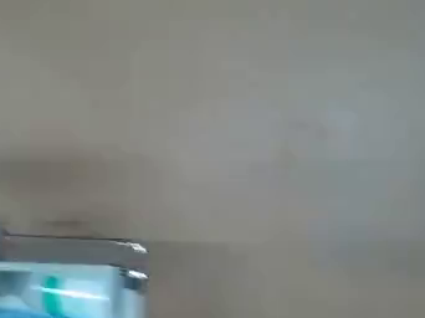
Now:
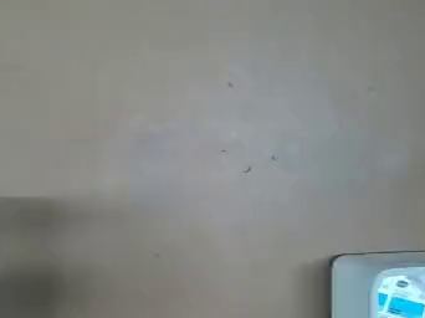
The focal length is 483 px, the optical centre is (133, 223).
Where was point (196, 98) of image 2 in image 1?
[413, 119]
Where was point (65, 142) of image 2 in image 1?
[240, 173]
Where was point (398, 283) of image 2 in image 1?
out of view
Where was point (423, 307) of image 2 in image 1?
out of view
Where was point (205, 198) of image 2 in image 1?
[415, 245]
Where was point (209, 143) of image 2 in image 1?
out of view
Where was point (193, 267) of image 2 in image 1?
out of view
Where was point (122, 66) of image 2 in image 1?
[318, 76]
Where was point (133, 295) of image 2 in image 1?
out of view
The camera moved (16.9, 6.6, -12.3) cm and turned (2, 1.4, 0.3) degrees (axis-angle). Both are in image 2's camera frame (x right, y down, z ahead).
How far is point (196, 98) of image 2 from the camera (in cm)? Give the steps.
Same point in image 1: (413, 119)
Lens distortion: small
Without the rotation = (413, 119) rotated by (-2, -1.4, -0.3) degrees = (395, 136)
Disparity in x = 395 - 196 = 199 px
Pixels from centre = 395 - 133 = 262 px
Depth = (focal length * move right - pixels from centre * move ahead) / disparity = (483 * 16.9 - 262 * (-12.3)) / 199 = (8162.7 - (-3222.6)) / 199 = 11385.3 / 199 = 57.2 cm
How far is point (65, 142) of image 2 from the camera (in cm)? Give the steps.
Same point in image 1: (240, 173)
Lens distortion: small
Without the rotation = (240, 173) rotated by (-2, -1.4, -0.3) degrees = (227, 190)
Disparity in x = 227 - 65 = 162 px
Pixels from centre = 227 - 133 = 94 px
Depth = (focal length * move right - pixels from centre * move ahead) / disparity = (483 * 16.9 - 94 * (-12.3)) / 162 = (8162.7 - (-1156.2)) / 162 = 9318.9 / 162 = 57.5 cm
